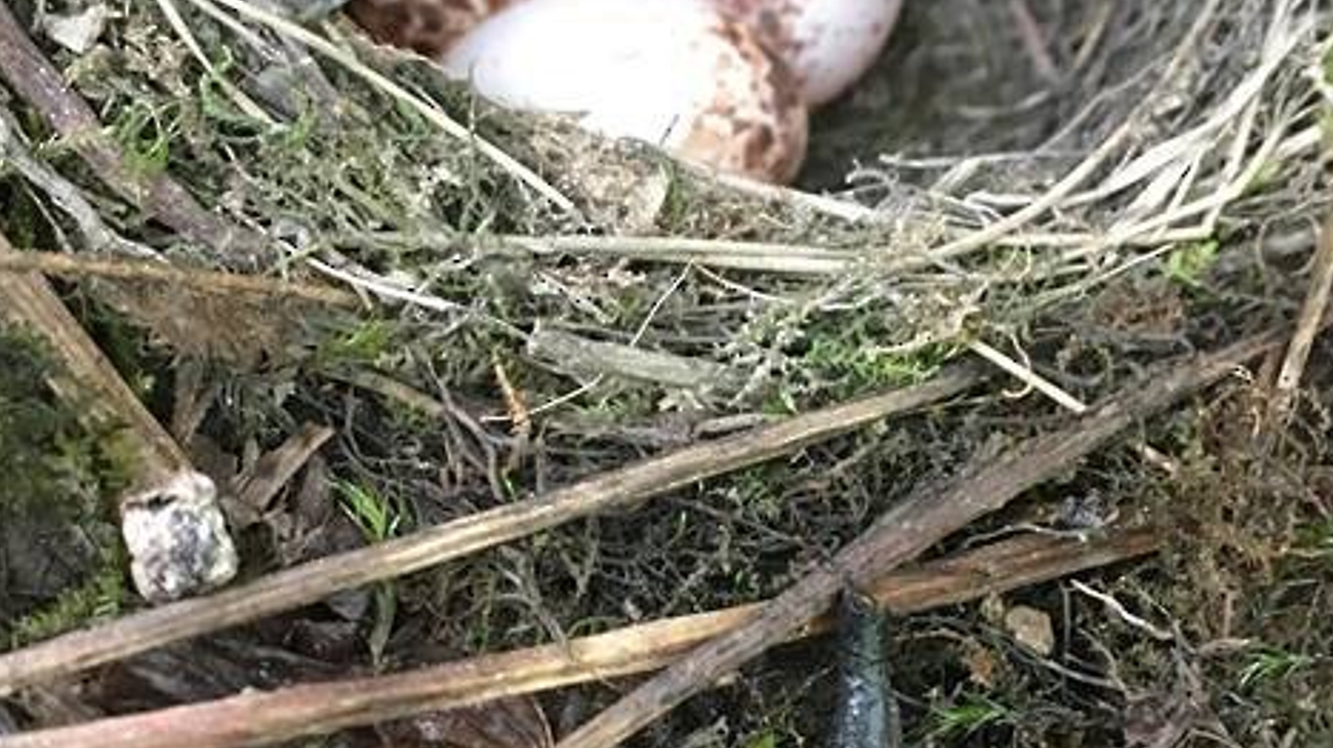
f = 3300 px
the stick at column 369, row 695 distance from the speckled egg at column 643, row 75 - 45 mm.
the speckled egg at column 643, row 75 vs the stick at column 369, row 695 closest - The stick.
